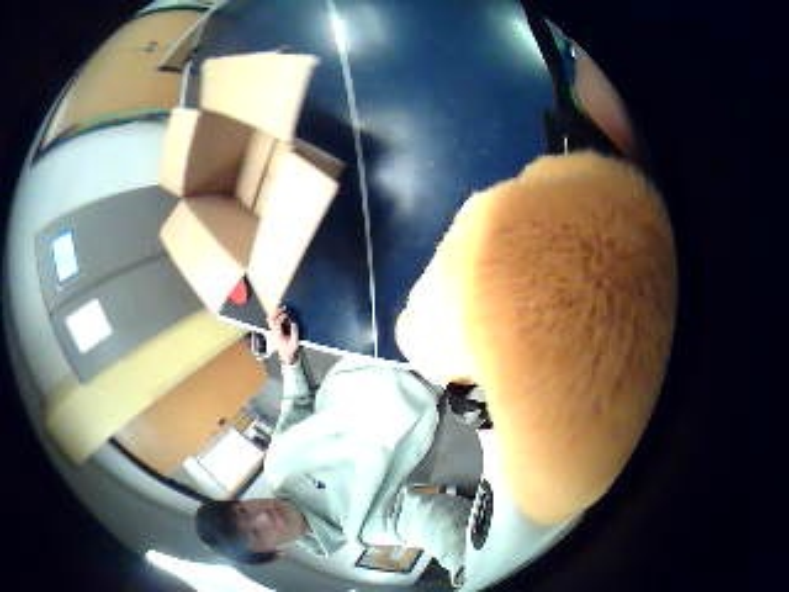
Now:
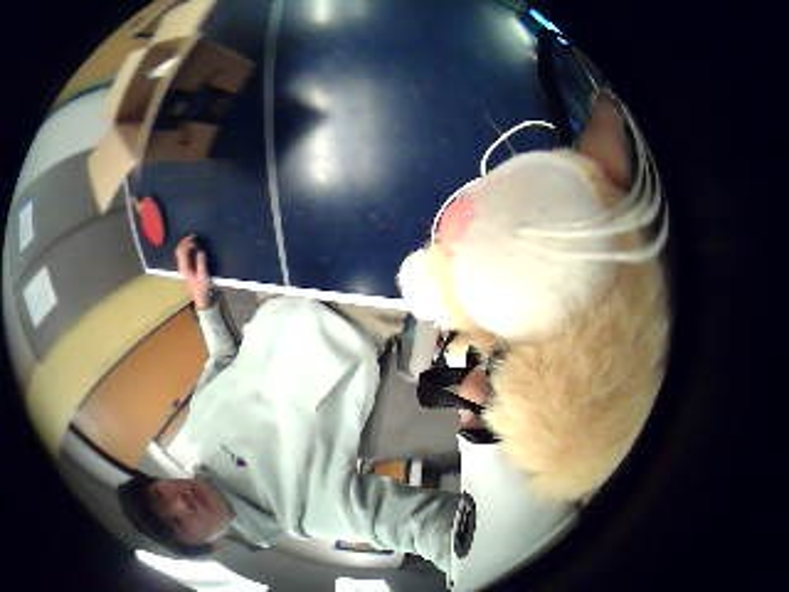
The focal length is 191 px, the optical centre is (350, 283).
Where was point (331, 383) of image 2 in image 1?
[406, 427]
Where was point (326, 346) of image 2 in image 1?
[403, 400]
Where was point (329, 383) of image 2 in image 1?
[404, 427]
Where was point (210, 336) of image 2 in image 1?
[291, 384]
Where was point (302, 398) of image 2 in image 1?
[384, 439]
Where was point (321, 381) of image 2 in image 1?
[402, 429]
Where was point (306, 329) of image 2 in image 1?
[387, 385]
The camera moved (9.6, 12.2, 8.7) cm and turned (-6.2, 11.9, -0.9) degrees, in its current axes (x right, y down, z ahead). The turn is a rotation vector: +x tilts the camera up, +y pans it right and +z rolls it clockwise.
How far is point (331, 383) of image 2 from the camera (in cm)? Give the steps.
Same point in image 1: (406, 427)
Lens distortion: too large to triangulate
Estimated depth ≈ 35.8 cm
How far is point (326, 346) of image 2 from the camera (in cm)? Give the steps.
Same point in image 1: (403, 400)
Lens distortion: too large to triangulate
Estimated depth ≈ 40.9 cm
